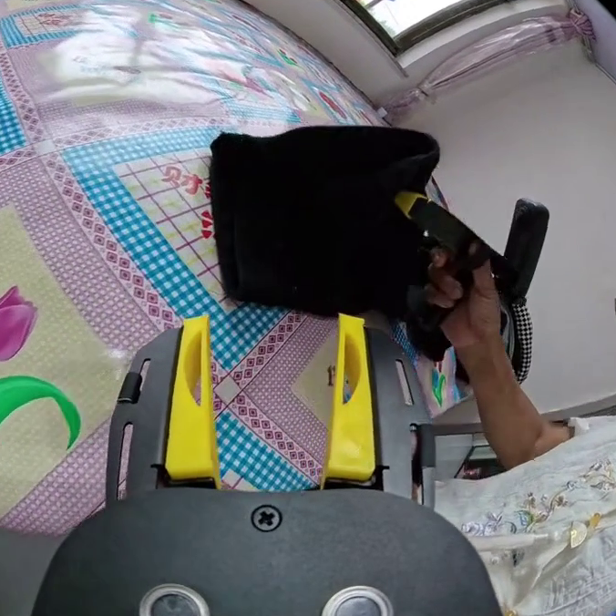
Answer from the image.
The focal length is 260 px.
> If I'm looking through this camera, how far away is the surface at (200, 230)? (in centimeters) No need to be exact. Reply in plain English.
The surface at (200, 230) appears at a camera distance of 26cm.
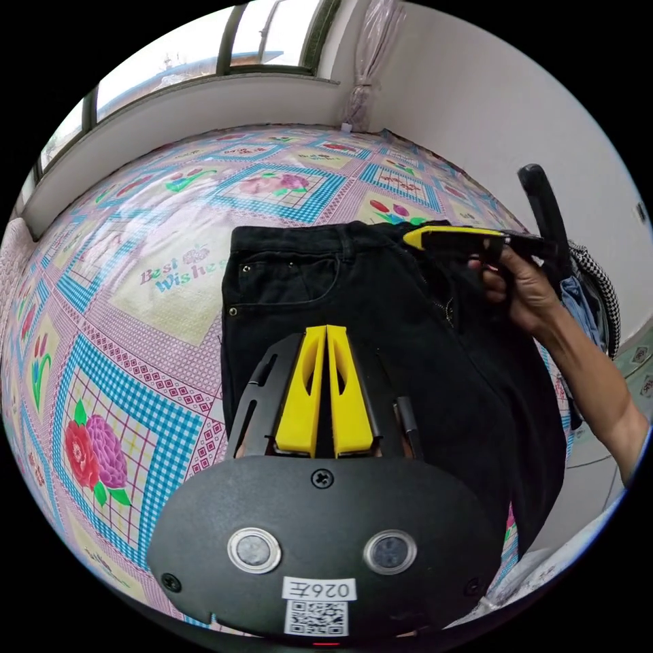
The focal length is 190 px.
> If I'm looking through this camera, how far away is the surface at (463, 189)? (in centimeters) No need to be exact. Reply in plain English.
The surface at (463, 189) appears at a camera distance of 72cm.
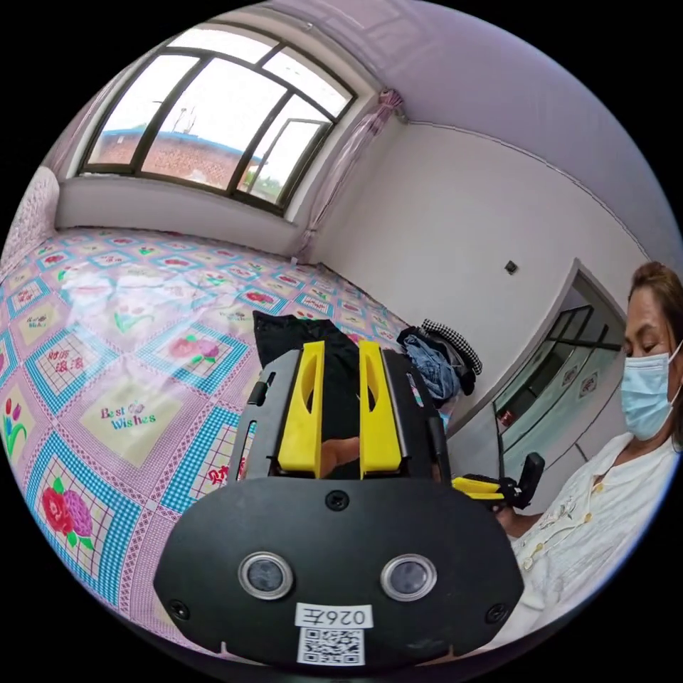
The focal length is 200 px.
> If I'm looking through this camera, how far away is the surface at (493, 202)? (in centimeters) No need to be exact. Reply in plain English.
The surface at (493, 202) appears at a camera distance of 132cm.
